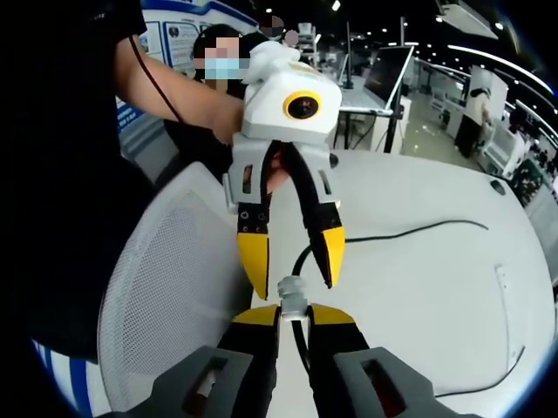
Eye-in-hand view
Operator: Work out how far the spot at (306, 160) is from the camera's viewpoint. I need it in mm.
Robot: 157 mm
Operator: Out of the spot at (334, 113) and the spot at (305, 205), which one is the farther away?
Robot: the spot at (305, 205)
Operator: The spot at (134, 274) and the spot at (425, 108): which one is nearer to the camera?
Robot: the spot at (134, 274)
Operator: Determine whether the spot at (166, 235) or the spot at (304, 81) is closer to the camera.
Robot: the spot at (304, 81)
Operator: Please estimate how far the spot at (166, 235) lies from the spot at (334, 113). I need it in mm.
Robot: 269 mm
